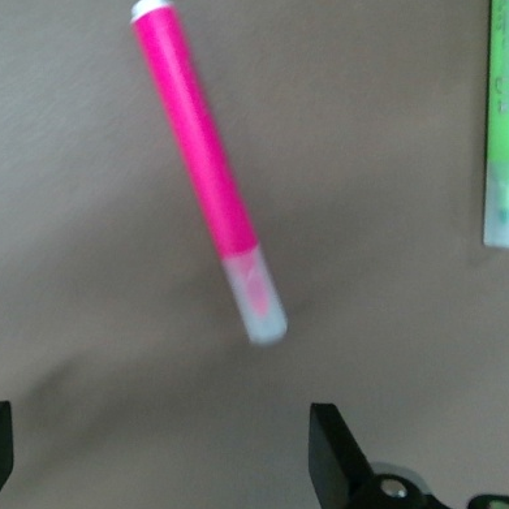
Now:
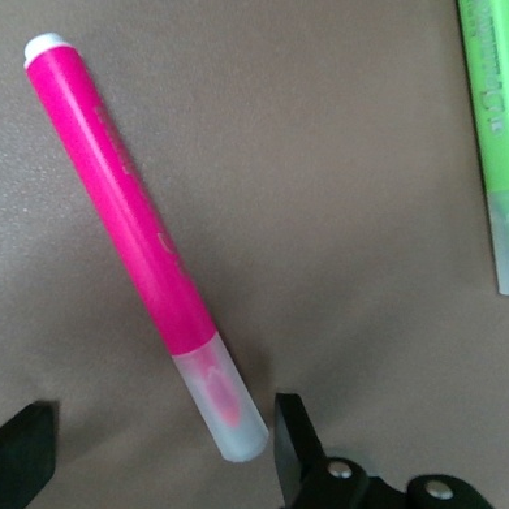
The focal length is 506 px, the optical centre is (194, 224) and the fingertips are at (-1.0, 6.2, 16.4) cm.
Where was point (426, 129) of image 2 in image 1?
[446, 103]
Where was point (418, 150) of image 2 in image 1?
[436, 120]
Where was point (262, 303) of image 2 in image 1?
[293, 229]
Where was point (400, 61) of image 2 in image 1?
[433, 44]
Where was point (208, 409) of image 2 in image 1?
[244, 302]
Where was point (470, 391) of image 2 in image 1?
[446, 316]
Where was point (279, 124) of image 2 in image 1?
[326, 86]
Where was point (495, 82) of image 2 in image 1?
out of view
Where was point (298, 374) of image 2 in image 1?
[314, 286]
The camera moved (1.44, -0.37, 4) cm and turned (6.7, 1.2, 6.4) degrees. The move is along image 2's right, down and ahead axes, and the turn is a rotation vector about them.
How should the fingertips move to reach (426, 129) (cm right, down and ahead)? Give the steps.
Match in image 1: (446, 103)
Lens distortion: small, but the parallax is too slight for a reliable depth
Depth by eye ≈ 15.8 cm
Right of the camera = (x - centre x) · depth / focal length = (426 - 194) · 15.8 / 506 = 7.2 cm
Down from the camera = (y - centre y) · depth / focal length = (129 - 224) · 15.8 / 506 = -3.0 cm
From the fingertips = (right, down, depth) - fingertips = (7.2, -3.0, 15.8) - (-1.0, 6.2, 16.4) = (8.2, -9.2, -0.6) cm
Between the fingers? no
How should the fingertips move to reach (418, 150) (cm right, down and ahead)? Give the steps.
Match in image 1: (436, 120)
Lens distortion: small
Corrected for the turn = (436, 120) rotated by (-6.7, -1.2, -6.4) degrees = (409, 156)
Disparity in x = 409 - 418 = -9 px, too small to triangulate
Depth by eye ≈ 15.8 cm
Right of the camera = (x - centre x) · depth / focal length = (418 - 194) · 15.8 / 506 = 7.0 cm
Down from the camera = (y - centre y) · depth / focal length = (150 - 224) · 15.8 / 506 = -2.3 cm
From the fingertips = (right, down, depth) - fingertips = (7.0, -2.3, 15.8) - (-1.0, 6.2, 16.4) = (8.0, -8.5, -0.6) cm
Between the fingers? no
